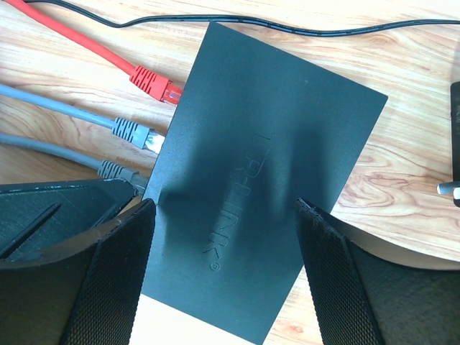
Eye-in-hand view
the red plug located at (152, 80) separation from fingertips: 8.3 cm
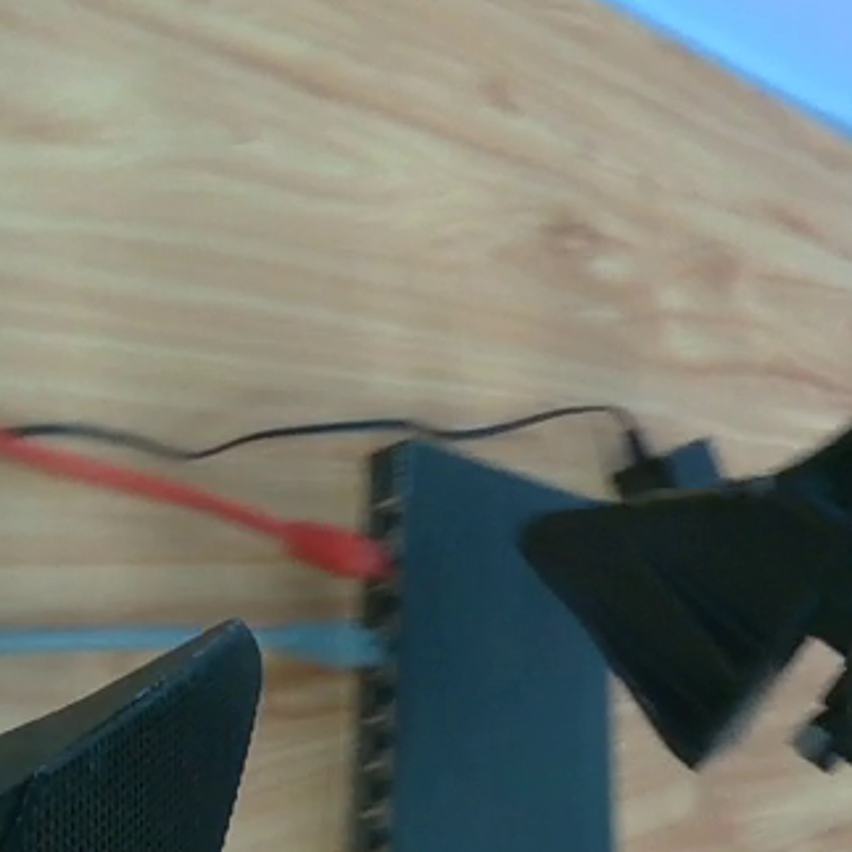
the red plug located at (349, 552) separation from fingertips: 19.2 cm
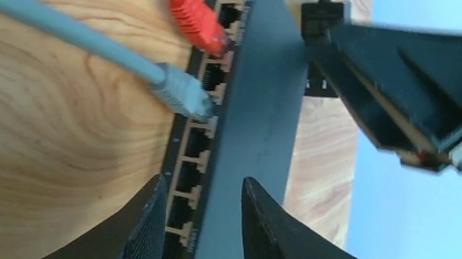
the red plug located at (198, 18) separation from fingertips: 6.6 cm
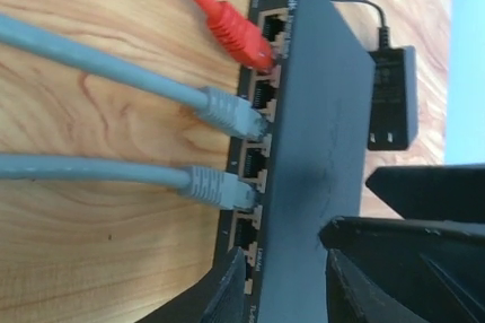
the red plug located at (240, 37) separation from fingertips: 8.4 cm
